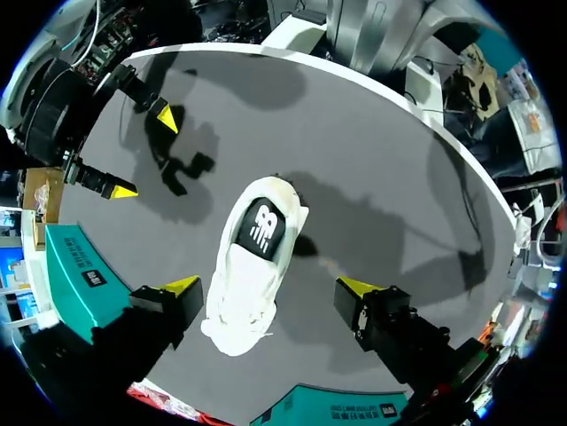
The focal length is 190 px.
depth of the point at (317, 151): roughly 289 mm
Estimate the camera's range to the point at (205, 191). roughly 303 mm
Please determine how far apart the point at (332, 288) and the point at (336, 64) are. roughly 451 mm
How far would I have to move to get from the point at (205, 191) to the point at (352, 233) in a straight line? roughly 253 mm
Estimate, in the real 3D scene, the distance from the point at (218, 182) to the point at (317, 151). roughly 172 mm
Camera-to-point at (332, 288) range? roughly 279 mm
